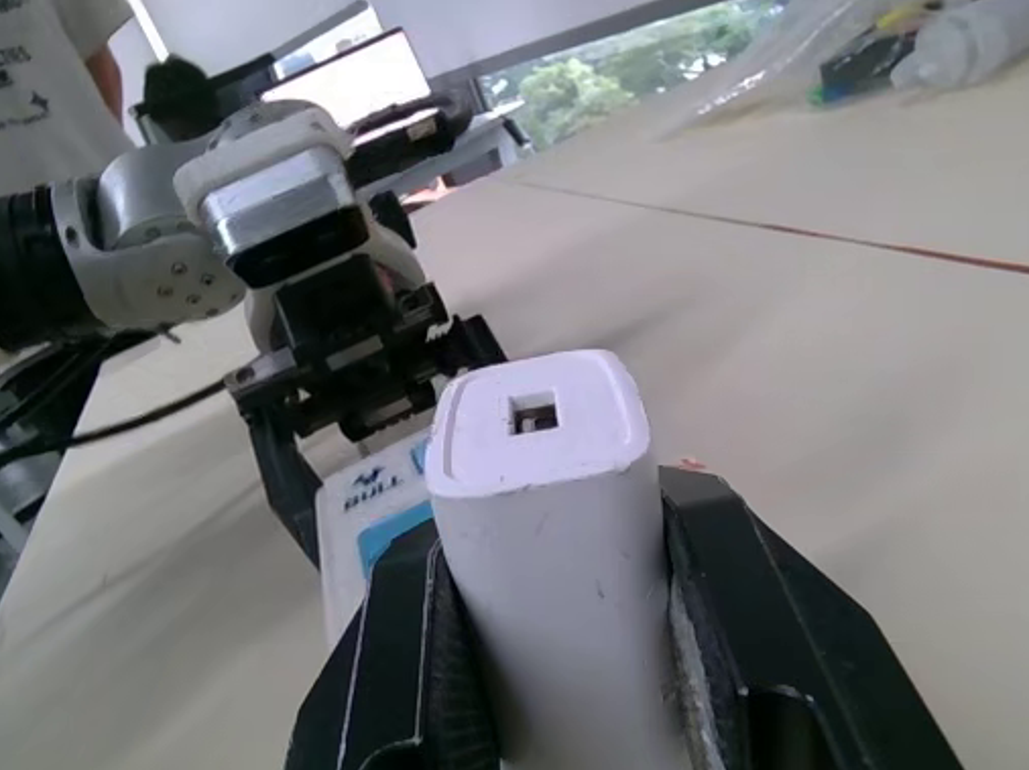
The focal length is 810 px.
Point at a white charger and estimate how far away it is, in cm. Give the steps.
Position in the image: (543, 472)
Opposite edges: (473, 619), (665, 581)
Size in the image = √((665 − 473)² + (619 − 581)²) = 196 px
Actual size ≈ 1.9 cm
Distance = focal length × actual size ÷ size in the image = 810 × 1.9 ÷ 196 = 7.9 cm
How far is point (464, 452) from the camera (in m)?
0.08
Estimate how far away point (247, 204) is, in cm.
20.3
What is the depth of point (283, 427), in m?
0.25
